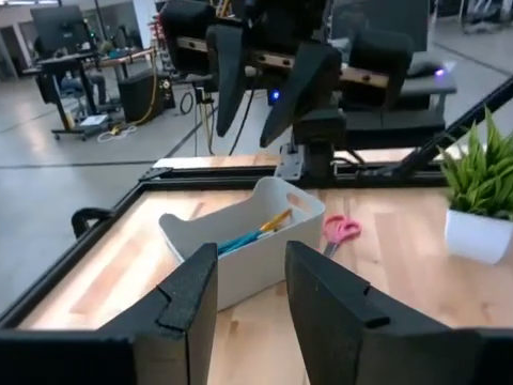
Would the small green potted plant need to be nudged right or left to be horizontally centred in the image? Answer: left
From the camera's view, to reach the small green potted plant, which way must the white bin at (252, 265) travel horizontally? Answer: right
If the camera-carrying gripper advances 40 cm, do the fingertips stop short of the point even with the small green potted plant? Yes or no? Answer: no
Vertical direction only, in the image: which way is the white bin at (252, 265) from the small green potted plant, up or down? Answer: down
